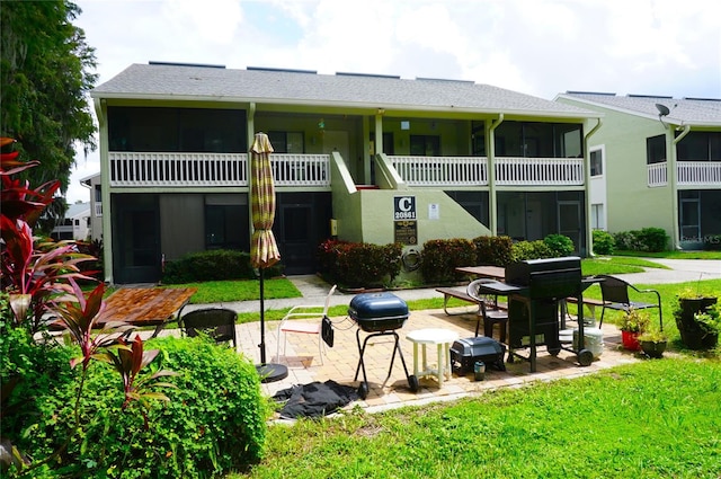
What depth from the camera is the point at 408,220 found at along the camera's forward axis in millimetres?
13039

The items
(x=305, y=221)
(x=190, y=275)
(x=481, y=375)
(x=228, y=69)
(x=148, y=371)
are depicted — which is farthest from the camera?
(x=228, y=69)

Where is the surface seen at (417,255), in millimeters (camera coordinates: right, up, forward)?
(1674, -464, 13188)

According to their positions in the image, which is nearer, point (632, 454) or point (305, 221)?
point (632, 454)

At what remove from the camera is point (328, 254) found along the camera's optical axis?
548 inches

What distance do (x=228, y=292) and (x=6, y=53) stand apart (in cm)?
786

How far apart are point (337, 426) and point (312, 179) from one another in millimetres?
12730

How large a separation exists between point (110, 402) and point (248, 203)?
13116 mm

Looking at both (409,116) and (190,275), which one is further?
(409,116)

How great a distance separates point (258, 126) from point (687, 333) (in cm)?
1568

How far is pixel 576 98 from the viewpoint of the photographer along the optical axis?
26031 millimetres

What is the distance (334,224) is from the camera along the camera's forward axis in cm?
1552

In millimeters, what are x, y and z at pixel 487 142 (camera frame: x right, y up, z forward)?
(4984, 3810, 17625)

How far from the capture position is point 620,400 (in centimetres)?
434

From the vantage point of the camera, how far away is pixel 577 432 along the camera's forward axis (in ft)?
12.2

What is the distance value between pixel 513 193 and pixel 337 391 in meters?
15.9

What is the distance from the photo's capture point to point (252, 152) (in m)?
5.58

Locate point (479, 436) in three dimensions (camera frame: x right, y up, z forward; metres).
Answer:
(0.98, -1.62, 3.68)

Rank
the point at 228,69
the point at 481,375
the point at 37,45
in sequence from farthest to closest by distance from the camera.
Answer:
the point at 228,69 → the point at 37,45 → the point at 481,375

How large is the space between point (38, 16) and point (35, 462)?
36.3 feet

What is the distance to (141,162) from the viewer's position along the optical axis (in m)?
14.6

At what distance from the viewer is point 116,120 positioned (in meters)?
14.9

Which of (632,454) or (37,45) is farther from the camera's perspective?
(37,45)
